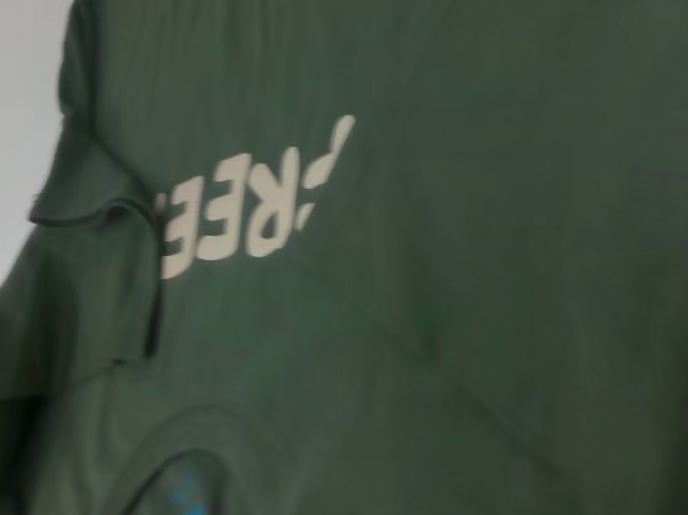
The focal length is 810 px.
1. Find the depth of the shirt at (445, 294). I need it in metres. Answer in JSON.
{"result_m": 0.279}
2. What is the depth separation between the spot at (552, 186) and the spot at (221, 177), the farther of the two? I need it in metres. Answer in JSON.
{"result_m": 0.159}
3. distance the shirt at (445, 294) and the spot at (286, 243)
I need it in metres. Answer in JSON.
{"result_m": 0.100}
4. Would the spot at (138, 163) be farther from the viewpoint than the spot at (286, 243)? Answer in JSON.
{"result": true}
